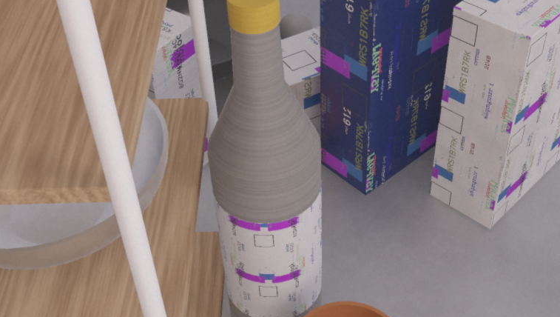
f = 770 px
How long would a straight line from the ball seen at (294,24) to the box seen at (511,92) be?
1) 35.1 cm
2) 155.1 cm
3) 326.0 cm
4) 73.8 cm
Answer: 1
How long would a straight line from the bottle seen at (265,177) to the surface at (233,231) be?
1) 2.9 cm
2) 6.2 cm
Answer: 2
How long would a straight line from the surface at (334,131) to the surface at (456,277) be?
1) 17.3 cm
2) 11.0 cm
3) 7.0 cm
4) 27.1 cm
Answer: 1
How long would a straight line from the surface at (390,247) to the surface at (520,125) be?
1) 24.3 cm
2) 6.4 cm
3) 9.9 cm
4) 15.5 cm
Answer: 4
How long would a straight line from the surface at (379,168) to the surface at (166,279) be?
1) 31.2 cm
2) 18.2 cm
Answer: 1
